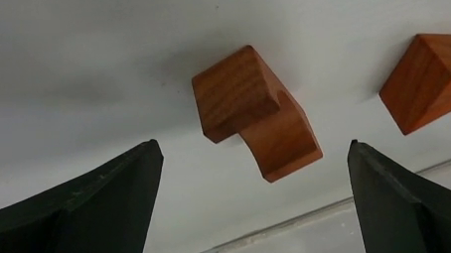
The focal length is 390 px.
(1) In a swap of the reddish-brown wedge and the reddish-brown arch block at pixel <254, 112>, is the reddish-brown wedge's trip across the image toward the left or right?
Solution: left
(2) The reddish-brown wedge would vanish from the frame earliest under a pan in which direction, right or left?
Solution: left
